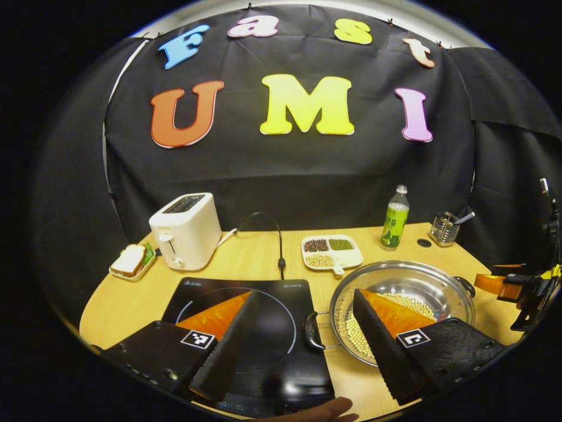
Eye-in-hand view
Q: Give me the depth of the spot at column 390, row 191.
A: 0.671m
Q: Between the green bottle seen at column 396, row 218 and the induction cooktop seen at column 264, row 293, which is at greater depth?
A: The green bottle
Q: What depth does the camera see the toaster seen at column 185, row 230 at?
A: 0.384m
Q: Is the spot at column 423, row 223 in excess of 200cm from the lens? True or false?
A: False
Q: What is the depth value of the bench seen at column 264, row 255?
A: 0.503m
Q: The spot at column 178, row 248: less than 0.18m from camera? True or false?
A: False
